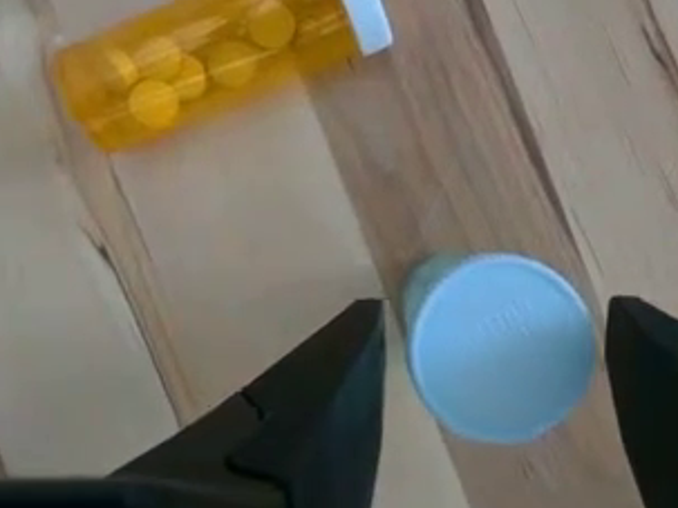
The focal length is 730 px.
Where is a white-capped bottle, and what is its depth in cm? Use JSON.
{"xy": [493, 343], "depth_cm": 10.1}
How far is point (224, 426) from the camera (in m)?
0.067
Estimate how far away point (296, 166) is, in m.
0.160
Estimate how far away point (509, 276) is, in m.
0.102
